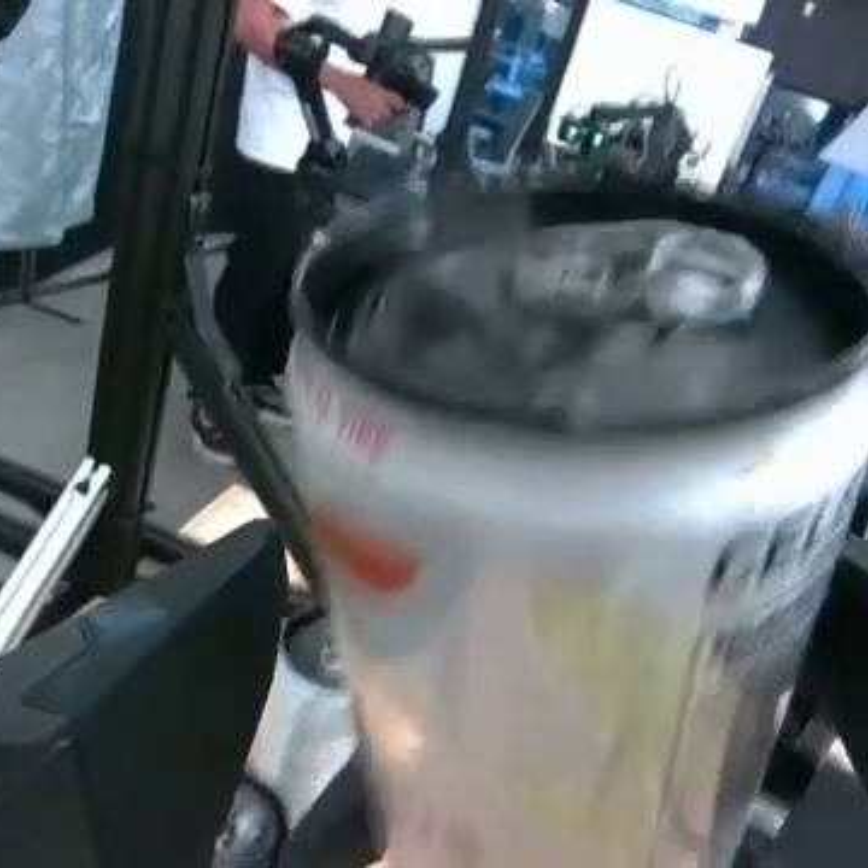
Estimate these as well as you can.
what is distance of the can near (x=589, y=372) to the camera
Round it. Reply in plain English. About 7 cm from the camera.
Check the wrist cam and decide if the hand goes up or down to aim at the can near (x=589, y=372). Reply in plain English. Up in the wrist-cam view.
